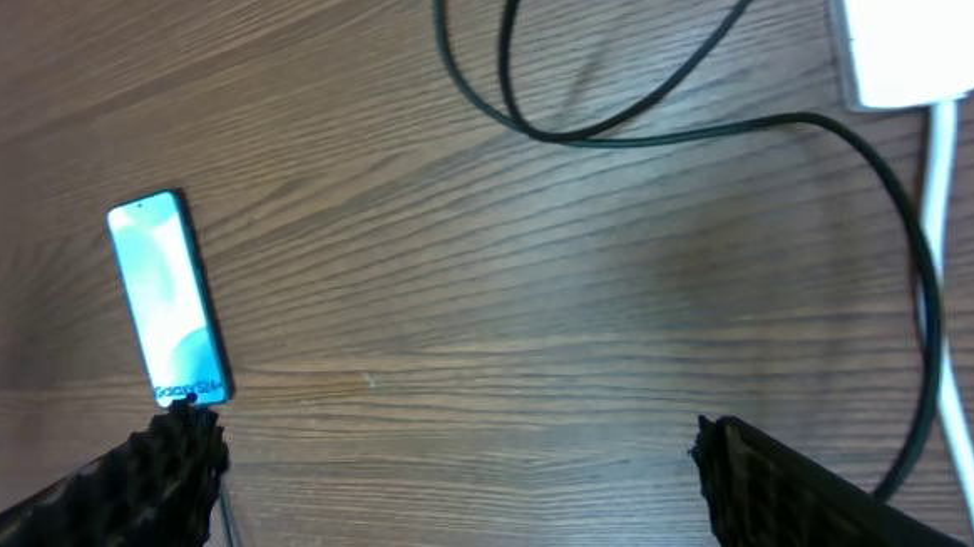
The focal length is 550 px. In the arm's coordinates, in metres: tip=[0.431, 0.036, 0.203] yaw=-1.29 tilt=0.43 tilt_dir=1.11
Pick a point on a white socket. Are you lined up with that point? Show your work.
White socket: pixel (921, 20)
Going straight down, the gripper lands at: (600, 256)
Error right in the picture ≈ 0.126 m
Error up in the picture ≈ 0.108 m
Picture right, in the arm's axes = (cos(yaw), sin(yaw)) = (cos(-1.29), sin(-1.29)) = (0.277, -0.961)
Picture up, in the arm's axes = (-sin(yaw), cos(yaw)) = (0.961, 0.277)
Move = error right * picture right + error up * picture up = 0.126 * (0.277, -0.961) + 0.108 * (0.961, 0.277) = (0.139, -0.091) m
Goal = tip + move = (0.431, 0.036) + (0.139, -0.091) = (0.570, -0.055) m
Length of the move = sqrt(0.139^2 + (-0.091)^2) = 0.166 m
Lined up (within 0.02 m)? 0.166 >= 0.02, so no
